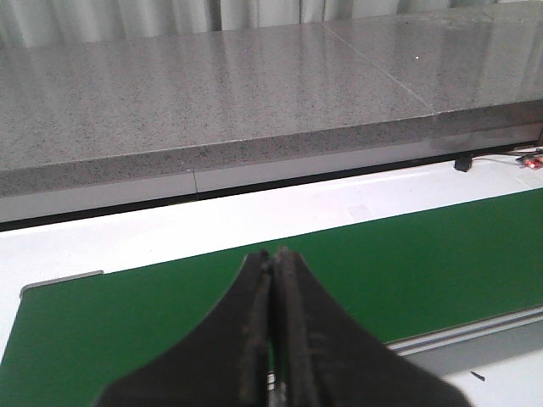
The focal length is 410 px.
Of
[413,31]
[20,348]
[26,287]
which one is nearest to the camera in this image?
[20,348]

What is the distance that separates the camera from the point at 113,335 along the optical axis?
36.2cm

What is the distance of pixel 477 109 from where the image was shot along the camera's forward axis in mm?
640

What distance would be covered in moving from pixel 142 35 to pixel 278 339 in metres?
1.142

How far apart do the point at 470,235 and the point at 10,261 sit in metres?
0.559

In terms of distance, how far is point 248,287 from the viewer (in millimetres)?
97

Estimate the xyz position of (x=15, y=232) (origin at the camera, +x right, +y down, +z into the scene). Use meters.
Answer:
(-0.362, 0.068, 0.593)

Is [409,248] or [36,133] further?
[36,133]

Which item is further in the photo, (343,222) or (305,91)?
(305,91)

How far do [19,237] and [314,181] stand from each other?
0.435m

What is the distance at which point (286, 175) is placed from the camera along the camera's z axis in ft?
2.140

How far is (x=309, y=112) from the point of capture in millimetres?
653

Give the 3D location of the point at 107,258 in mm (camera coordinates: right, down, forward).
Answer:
(-213, 95, 542)

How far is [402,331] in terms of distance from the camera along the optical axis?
0.348 meters

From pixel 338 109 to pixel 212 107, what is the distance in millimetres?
206

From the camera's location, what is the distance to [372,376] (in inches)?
2.46

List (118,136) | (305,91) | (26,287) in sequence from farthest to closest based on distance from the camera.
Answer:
(305,91), (118,136), (26,287)

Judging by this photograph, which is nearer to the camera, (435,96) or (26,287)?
(26,287)

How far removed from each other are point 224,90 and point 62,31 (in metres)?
0.605

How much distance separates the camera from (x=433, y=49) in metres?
0.896

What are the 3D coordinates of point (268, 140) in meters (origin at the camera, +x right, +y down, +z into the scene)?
(-0.005, -0.063, 0.594)

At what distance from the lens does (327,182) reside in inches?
25.99

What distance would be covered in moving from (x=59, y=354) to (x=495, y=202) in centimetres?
46.9
